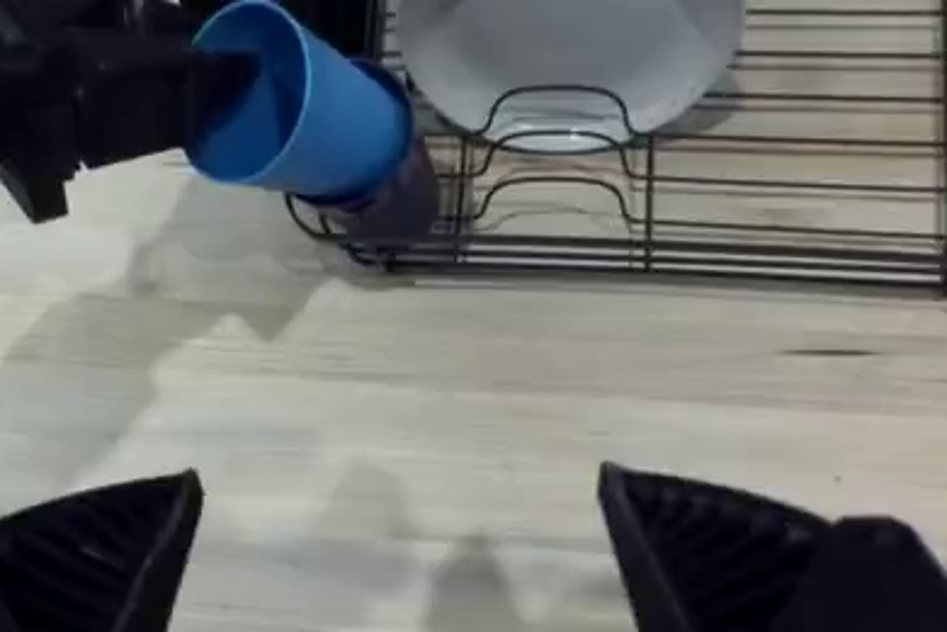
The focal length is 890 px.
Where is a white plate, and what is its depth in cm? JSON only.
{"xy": [627, 37], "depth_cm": 48.0}
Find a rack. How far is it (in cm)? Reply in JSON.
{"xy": [906, 142], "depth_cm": 50.9}
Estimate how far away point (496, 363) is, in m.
0.524
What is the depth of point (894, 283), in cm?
49.6
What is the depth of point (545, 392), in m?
0.517
